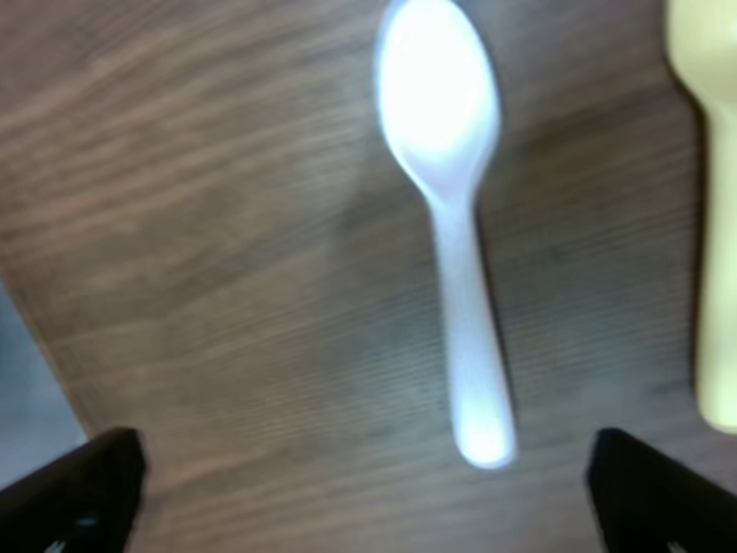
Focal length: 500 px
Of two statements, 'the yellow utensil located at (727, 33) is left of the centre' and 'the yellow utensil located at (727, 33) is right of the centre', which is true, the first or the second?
the second
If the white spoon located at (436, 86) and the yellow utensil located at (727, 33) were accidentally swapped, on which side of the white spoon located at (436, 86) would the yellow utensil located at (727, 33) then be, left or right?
left
